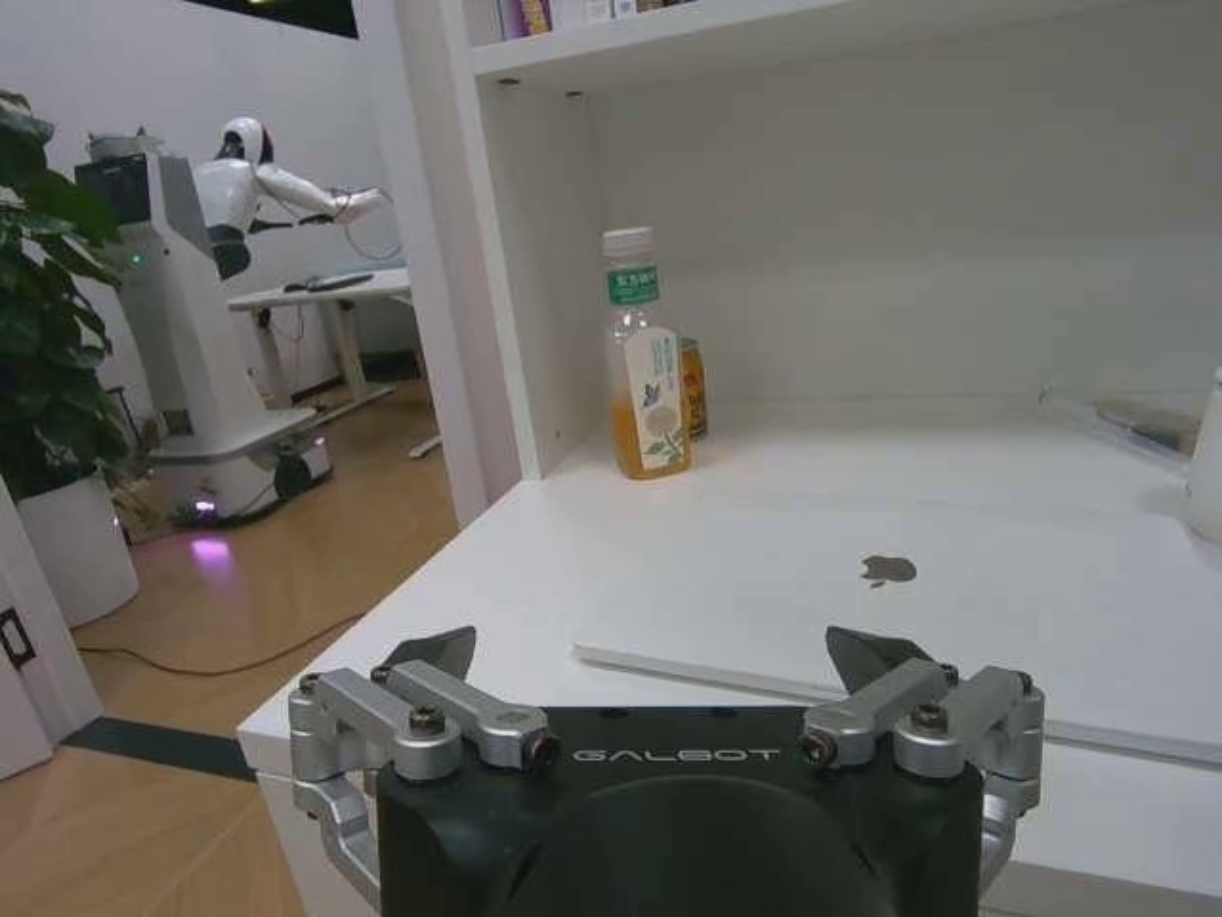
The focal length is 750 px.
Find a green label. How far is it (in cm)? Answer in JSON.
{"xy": [631, 287], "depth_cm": 59.8}
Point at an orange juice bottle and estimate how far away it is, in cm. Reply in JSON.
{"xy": [642, 348], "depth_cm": 60.1}
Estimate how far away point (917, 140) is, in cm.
68.6
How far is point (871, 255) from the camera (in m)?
0.73
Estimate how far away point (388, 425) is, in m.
3.83
